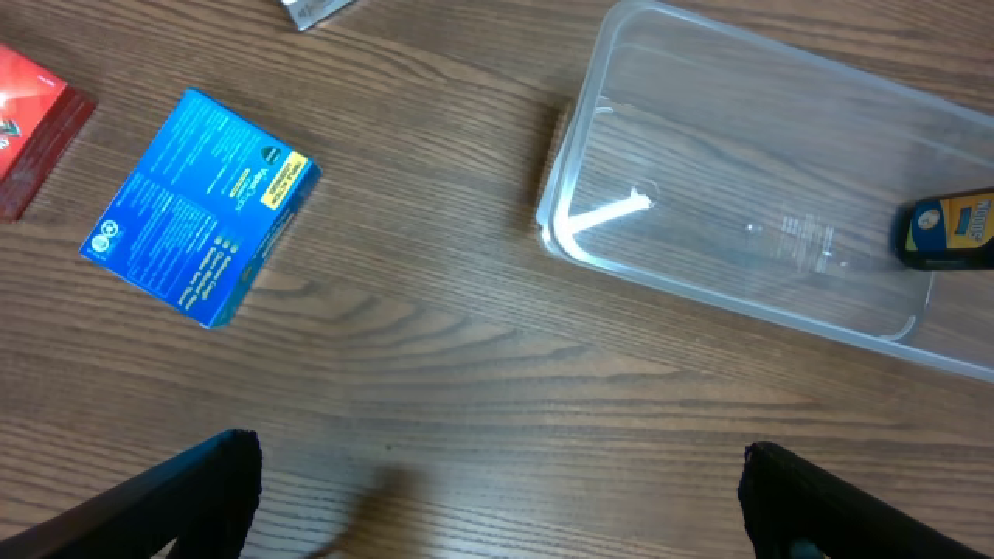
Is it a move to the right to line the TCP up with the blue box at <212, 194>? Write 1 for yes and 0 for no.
0

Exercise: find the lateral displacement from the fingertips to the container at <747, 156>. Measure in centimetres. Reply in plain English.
Measured sideways from the fingers, the position of the container at <747, 156> is 17.5 centimetres to the right.

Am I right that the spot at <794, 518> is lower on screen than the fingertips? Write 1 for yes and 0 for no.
1.

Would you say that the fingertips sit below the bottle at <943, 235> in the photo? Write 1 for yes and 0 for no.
1.

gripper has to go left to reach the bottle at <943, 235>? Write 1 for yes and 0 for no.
0

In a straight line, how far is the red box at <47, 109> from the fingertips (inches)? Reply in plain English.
The red box at <47, 109> lies roughly 12.8 inches from the fingertips.

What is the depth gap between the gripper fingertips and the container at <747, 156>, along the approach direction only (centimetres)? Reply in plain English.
Moving straight along its axis, the tool tip reaches the level of the container at <747, 156> after 28.4 centimetres.

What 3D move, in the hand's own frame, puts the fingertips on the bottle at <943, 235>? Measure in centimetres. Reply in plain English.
In the end effector's own frame, reaching the bottle at <943, 235> takes a move of 29.3 centimetres to the right, 4.5 centimetres down and 23.9 centimetres forward.

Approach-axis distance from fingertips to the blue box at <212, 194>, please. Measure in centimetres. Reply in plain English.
Along the gripper's pointing direction, the blue box at <212, 194> lies ahead of the fingertips by 20.2 centimetres.

